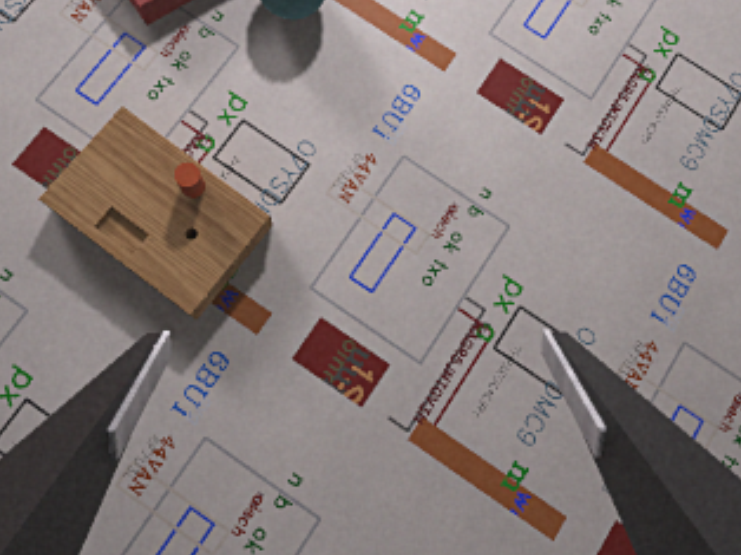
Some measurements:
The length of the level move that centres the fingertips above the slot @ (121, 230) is 5.2 inches.
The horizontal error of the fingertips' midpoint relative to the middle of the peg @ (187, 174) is 4.9 inches.
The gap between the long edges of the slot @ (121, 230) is 0.5 inches.
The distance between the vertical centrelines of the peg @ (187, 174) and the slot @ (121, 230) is 1.7 inches.
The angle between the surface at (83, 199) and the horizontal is 0 deg.
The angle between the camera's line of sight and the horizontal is 79 deg.
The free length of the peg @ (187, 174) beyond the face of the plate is 0.8 inches.
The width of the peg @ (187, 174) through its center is 0.5 inches.
